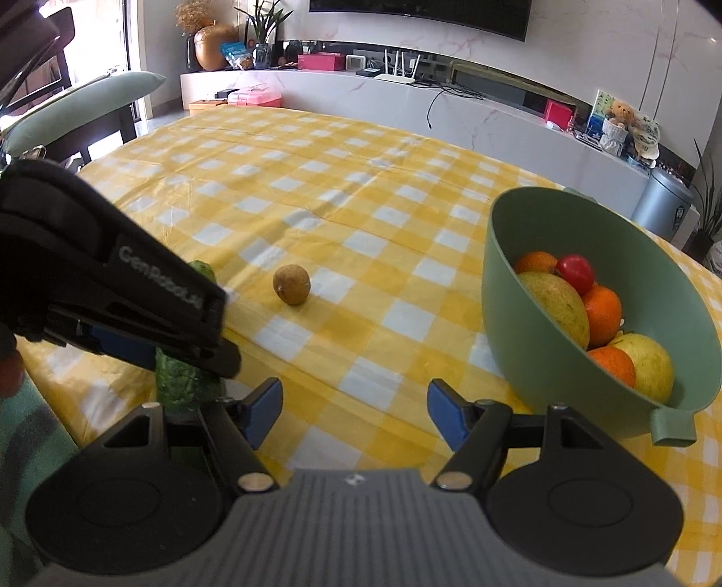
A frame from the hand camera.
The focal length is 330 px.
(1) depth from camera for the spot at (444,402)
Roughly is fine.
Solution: 11 cm
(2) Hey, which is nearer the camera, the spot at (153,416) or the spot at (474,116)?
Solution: the spot at (153,416)
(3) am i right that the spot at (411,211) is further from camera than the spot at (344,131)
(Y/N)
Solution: N
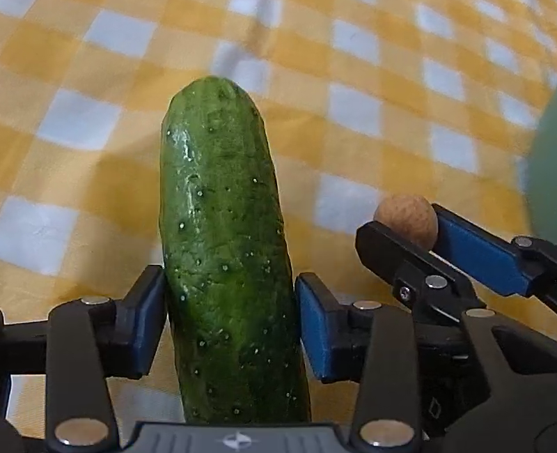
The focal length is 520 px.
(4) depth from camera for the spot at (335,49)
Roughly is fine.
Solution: 28 cm
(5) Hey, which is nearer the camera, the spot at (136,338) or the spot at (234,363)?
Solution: the spot at (136,338)
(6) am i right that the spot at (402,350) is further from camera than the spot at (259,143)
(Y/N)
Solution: N
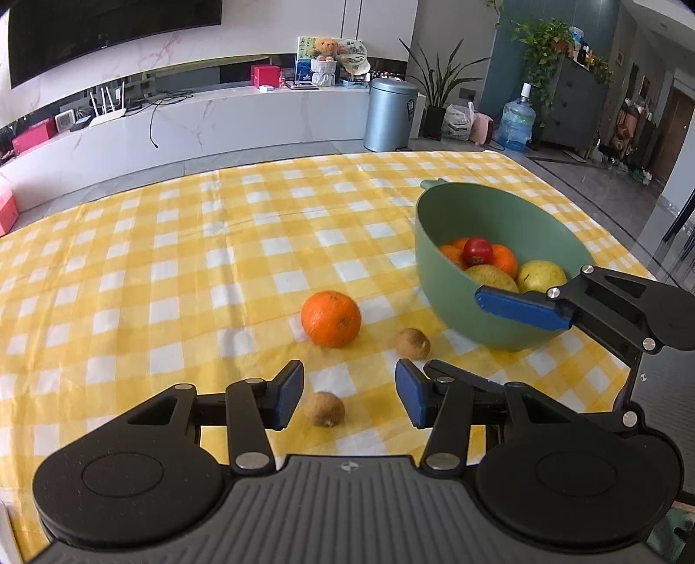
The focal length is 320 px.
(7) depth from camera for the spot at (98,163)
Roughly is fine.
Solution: 114 cm
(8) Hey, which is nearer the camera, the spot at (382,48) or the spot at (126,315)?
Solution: the spot at (126,315)
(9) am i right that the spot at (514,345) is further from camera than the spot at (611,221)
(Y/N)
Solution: N
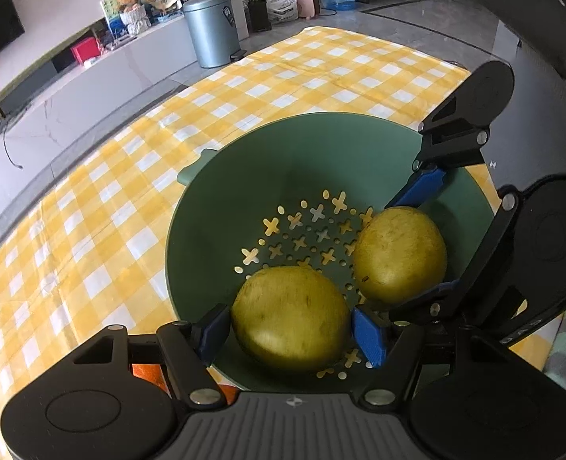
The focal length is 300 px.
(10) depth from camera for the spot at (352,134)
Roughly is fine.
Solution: 22 cm
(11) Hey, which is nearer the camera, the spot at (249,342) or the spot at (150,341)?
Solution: the spot at (150,341)
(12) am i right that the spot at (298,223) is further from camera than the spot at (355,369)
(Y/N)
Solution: Y
